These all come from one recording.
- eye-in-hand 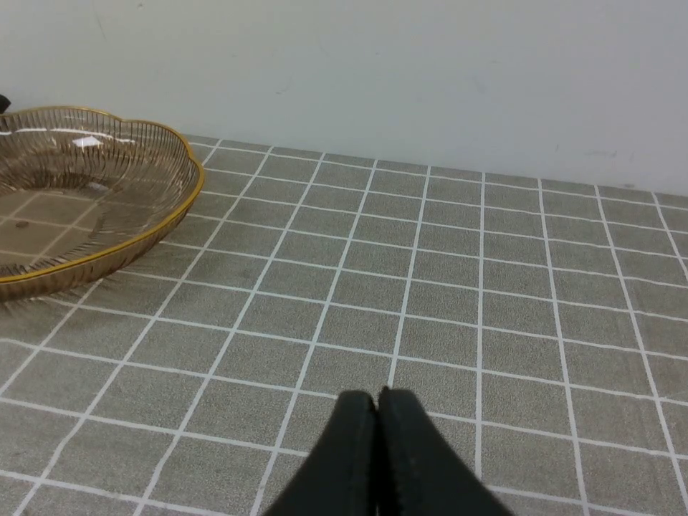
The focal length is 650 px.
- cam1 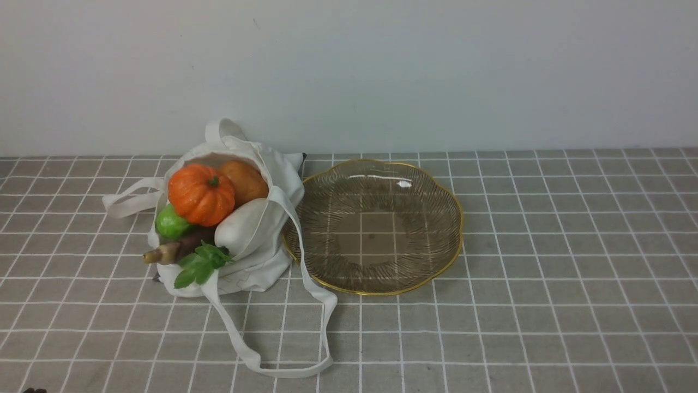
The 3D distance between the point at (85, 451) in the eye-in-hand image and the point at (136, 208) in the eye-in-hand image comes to 22.1 centimeters.
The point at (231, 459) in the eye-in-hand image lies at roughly 30.4 centimeters from the camera.
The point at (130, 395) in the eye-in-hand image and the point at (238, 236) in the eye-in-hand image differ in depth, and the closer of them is the point at (130, 395) in the eye-in-hand image.
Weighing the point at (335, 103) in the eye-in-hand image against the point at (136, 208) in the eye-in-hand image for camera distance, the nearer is the point at (136, 208) in the eye-in-hand image.
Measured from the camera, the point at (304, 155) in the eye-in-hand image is 58.4 centimeters away.
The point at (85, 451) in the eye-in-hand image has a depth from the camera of 30.4 centimeters.
